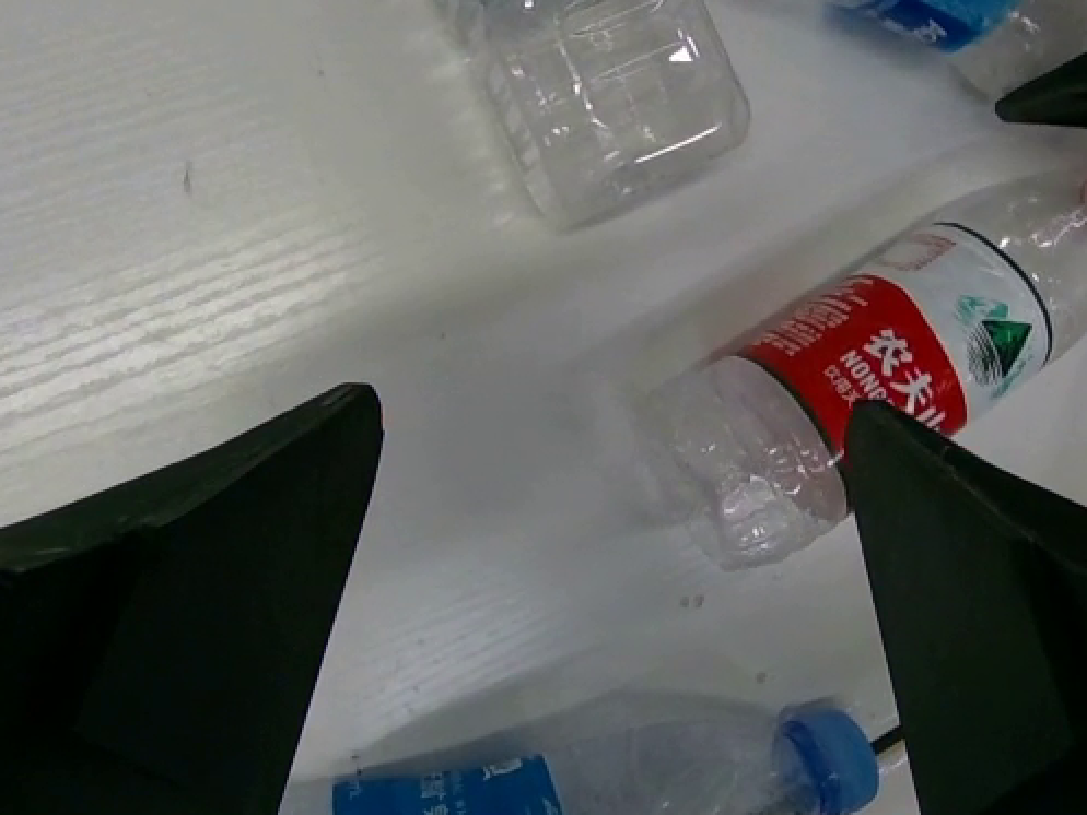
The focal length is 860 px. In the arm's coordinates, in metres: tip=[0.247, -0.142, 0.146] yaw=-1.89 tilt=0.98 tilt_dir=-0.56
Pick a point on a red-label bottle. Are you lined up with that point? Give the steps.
Red-label bottle: pixel (906, 361)
Going straight down, the gripper lands at: (485, 388)
Gap right in the picture ≈ 0.117 m
Gap up in the picture ≈ 0.009 m
Picture right, in the arm's axes = (cos(yaw), sin(yaw)) = (cos(-1.89), sin(-1.89)) = (-0.314, -0.949)
Picture up, in the arm's axes = (-sin(yaw), cos(yaw)) = (0.949, -0.314)
Move = gap right × picture right + gap up × picture up = 0.117 × (-0.314, -0.949) + 0.009 × (0.949, -0.314) = (-0.028, -0.114) m
Goal = tip + move = (0.247, -0.142) + (-0.028, -0.114) = (0.219, -0.256) m
Length of the move = √((-0.028)² + (-0.114)²) = 0.117 m
Lined up (within 0.02 m)? 0.117 ≥ 0.02, so no
